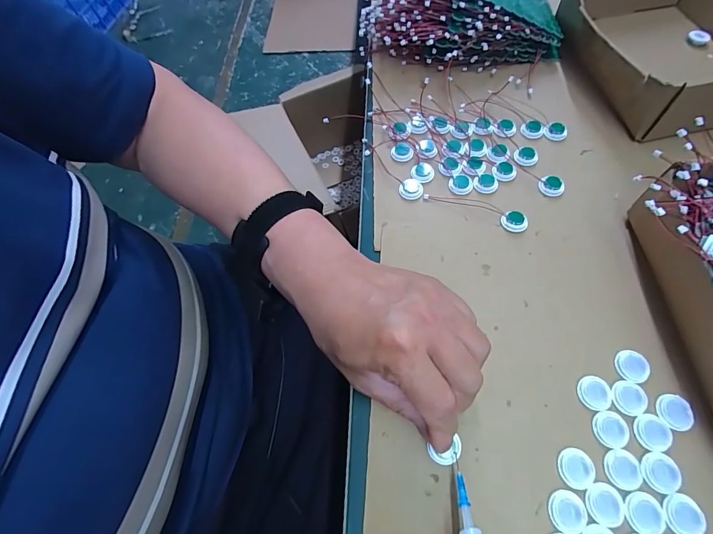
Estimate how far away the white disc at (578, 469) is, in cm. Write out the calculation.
Edge pixels: (576, 448), (576, 490)
Real span ≈ 2.8 cm
Apparent span = 490 - 448 = 42 px
Focal length ≈ 370 px
Depth = focal length × real span / apparent span = 370 × 2.8 / 42 = 24.7 cm
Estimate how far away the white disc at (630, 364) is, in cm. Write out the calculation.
Edge pixels: (614, 366), (650, 366)
Real span ≈ 2.7 cm
Apparent span = 650 - 614 = 36 px
Depth = focal length × real span / apparent span = 370 × 2.7 / 36 = 27.8 cm
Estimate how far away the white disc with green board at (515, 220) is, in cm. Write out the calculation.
Edge pixels: (500, 221), (528, 221)
Real span ≈ 2.5 cm
Apparent span = 528 - 500 = 28 px
Depth = focal length × real span / apparent span = 370 × 2.5 / 28 = 33.0 cm
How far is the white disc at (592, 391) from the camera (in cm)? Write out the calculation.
Edge pixels: (594, 375), (594, 411)
Real span ≈ 2.6 cm
Apparent span = 411 - 375 = 36 px
Depth = focal length × real span / apparent span = 370 × 2.6 / 36 = 26.7 cm
